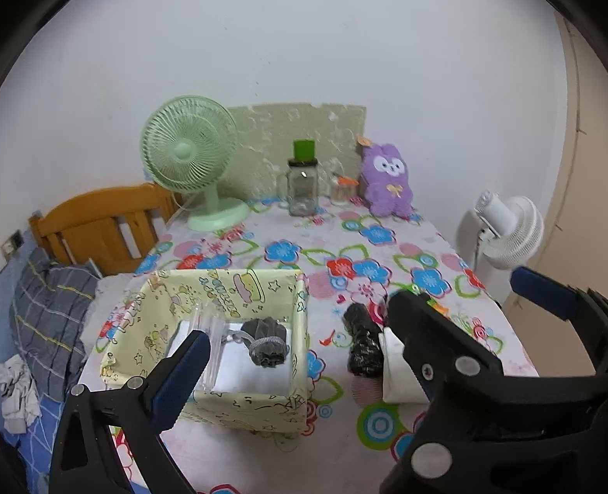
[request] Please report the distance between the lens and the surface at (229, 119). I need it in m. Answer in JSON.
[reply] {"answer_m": 0.406}
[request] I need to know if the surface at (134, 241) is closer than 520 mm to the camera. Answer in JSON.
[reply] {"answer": false}
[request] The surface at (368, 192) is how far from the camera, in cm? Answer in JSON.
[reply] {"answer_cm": 60.8}
